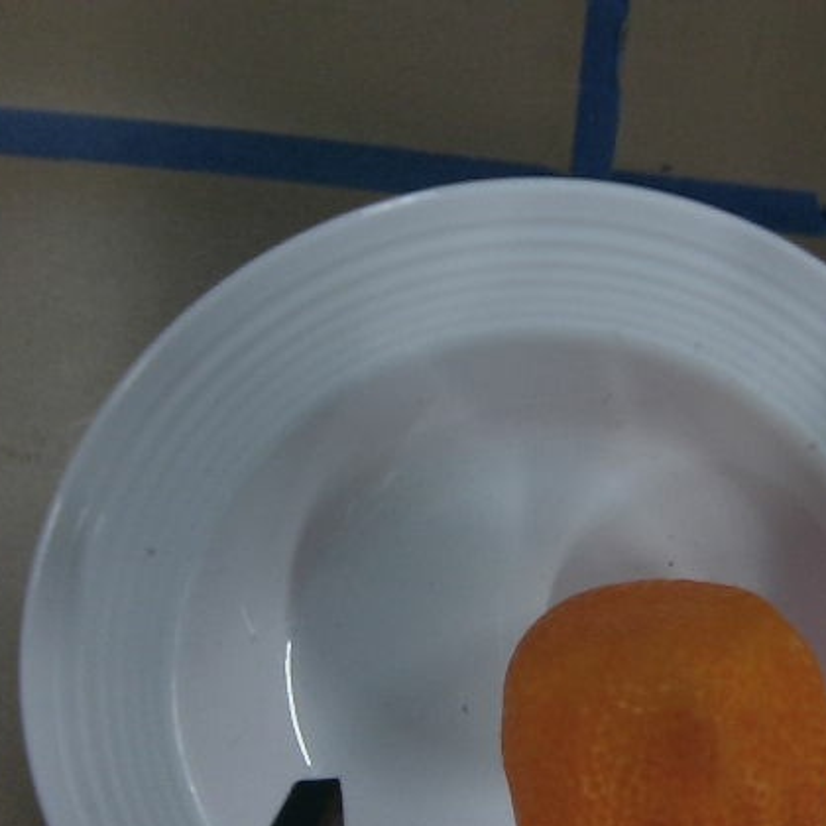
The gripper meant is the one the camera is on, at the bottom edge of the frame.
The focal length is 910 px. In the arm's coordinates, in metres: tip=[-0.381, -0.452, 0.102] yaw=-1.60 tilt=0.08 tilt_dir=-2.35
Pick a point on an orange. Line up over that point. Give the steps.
Orange: at (669, 712)
Where the gripper would land: (595, 736)
Error right in the picture ≈ 0.016 m
Error up in the picture ≈ 0.004 m
Picture right, in the arm's axes = (cos(yaw), sin(yaw)) = (cos(-1.60), sin(-1.60)) = (-0.029, -1.000)
Picture up, in the arm's axes = (-sin(yaw), cos(yaw)) = (1.000, -0.029)
Move = error right × picture right + error up × picture up = 0.016 × (-0.029, -1.000) + 0.004 × (1.000, -0.029) = (0.004, -0.016) m
Target = tip + move = (-0.381, -0.452) + (0.004, -0.016) = (-0.377, -0.468) m
Distance to move = √(0.004² + (-0.016)²) = 0.016 m
Lined up to begin with (within 0.02 m)? 0.016 < 0.02, so yes
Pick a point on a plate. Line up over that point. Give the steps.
Plate: at (472, 404)
Where the gripper would land: (595, 736)
Error right in the picture ≈ -0.024 m
Error up in the picture ≈ 0.064 m
Picture right, in the arm's axes = (cos(yaw), sin(yaw)) = (cos(-1.60), sin(-1.60)) = (-0.029, -1.000)
Picture up, in the arm's axes = (-sin(yaw), cos(yaw)) = (1.000, -0.029)
Move = error right × picture right + error up × picture up = -0.024 × (-0.029, -1.000) + 0.064 × (1.000, -0.029) = (0.065, 0.022) m
Target = tip + move = (-0.381, -0.452) + (0.065, 0.022) = (-0.316, -0.430) m
Distance to move = √(0.065² + 0.022²) = 0.069 m
Lined up to begin with (within 0.02 m)? 0.069 ≥ 0.02, so no
